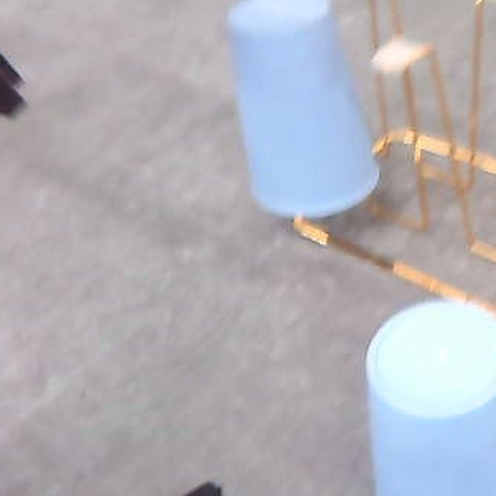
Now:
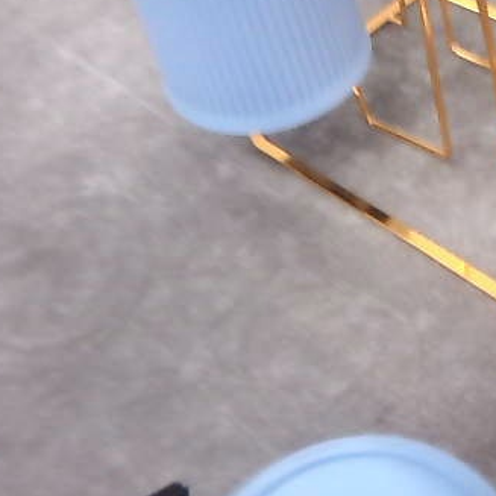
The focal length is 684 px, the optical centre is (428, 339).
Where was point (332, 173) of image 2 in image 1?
[352, 240]
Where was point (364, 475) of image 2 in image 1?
[439, 314]
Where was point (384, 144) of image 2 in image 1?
[383, 224]
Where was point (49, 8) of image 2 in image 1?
[128, 144]
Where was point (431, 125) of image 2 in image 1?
[412, 212]
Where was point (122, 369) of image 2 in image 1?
[231, 357]
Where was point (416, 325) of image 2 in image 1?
hidden
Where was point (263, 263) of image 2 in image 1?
[314, 293]
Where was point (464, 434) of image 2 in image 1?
hidden
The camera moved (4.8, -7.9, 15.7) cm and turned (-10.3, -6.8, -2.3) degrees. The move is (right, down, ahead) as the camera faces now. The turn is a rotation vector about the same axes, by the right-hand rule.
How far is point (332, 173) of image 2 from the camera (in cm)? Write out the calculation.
Same point in image 1: (352, 240)
Lens distortion: small
With the camera's turn undone = (352, 240) rotated by (10.3, 6.8, 2.3) degrees = (439, 109)
Disparity in x = 439 - 332 = 107 px
Pixels from centre = 439 - 428 = 11 px
Depth = (focal length × move right - pixels from centre × move ahead) / disparity = (684 × 4.8 - 11 × 15.7) / 107 = (3283.2 - 172.7) / 107 = 3110.5 / 107 = 29.1 cm
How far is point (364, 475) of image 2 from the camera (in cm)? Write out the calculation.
Same point in image 1: (439, 314)
Lens distortion: small
With the camera's turn undone = (439, 314) rotated by (10.3, 6.8, 2.3) degrees = (526, 190)
Disparity in y = 190 - 475 = -285 px
Pixels from centre = 190 - 339 = -149 px
Depth = (focal length × move down - pixels from centre × move ahead) / disparity = (684 × (-7.9) - (-149) × 15.7) / (-285) = (-5403.6 - (-2339.3)) / (-285) = -3064.3 / (-285) = 10.8 cm
